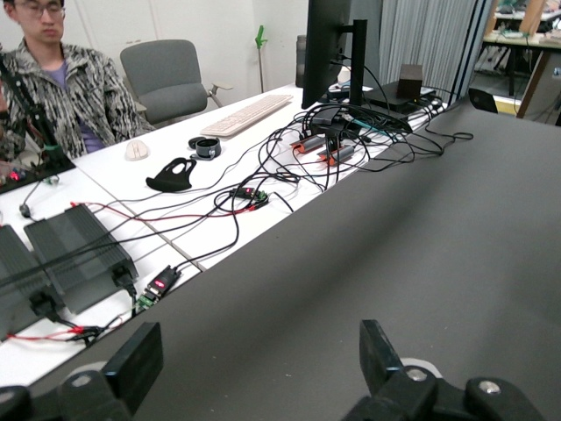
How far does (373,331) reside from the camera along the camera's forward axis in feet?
0.444

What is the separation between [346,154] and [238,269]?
50.1 centimetres

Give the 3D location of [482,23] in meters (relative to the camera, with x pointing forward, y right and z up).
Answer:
(1.119, 0.662, 0.635)

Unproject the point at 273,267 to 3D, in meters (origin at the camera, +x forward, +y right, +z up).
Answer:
(0.633, -0.017, -0.098)

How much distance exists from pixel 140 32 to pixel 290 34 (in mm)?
992

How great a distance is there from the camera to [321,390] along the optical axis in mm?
447

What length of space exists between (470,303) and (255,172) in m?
0.589

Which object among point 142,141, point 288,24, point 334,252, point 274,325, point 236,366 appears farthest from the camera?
point 288,24

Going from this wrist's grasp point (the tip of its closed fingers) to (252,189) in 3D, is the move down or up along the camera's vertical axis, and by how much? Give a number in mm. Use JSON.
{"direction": "up", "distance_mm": 122}

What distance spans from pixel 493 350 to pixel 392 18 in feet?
8.085

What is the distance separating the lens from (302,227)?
72.1 cm

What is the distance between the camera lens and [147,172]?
946 mm

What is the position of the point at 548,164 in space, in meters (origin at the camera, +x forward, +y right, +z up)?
(0.902, 0.710, 0.133)

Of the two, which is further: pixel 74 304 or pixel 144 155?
pixel 144 155

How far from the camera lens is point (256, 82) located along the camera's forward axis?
2.698m

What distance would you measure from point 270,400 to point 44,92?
146.2 centimetres

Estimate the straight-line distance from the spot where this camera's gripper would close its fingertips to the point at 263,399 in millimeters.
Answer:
331

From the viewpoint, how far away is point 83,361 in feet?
1.610

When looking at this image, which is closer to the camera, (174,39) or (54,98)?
(54,98)

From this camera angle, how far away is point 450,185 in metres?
0.834

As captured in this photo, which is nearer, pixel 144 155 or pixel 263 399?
pixel 263 399

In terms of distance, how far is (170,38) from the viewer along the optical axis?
211.1 centimetres

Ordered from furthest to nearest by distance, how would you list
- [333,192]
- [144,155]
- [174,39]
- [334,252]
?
1. [174,39]
2. [144,155]
3. [333,192]
4. [334,252]

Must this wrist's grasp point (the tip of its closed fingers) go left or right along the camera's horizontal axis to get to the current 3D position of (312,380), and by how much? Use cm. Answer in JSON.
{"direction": "right", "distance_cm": 5.0}

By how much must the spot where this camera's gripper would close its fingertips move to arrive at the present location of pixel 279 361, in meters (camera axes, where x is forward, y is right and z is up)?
(0.318, 0.004, -0.148)

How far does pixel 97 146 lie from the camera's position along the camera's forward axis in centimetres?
145.2

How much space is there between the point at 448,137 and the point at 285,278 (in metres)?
0.761
